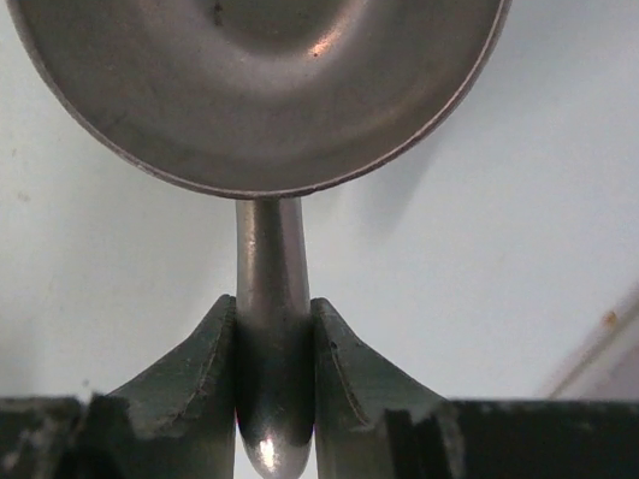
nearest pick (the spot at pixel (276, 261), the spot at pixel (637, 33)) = spot at pixel (276, 261)
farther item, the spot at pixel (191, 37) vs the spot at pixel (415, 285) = spot at pixel (415, 285)
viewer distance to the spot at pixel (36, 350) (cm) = 19.9
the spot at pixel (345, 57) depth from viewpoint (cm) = 10.9
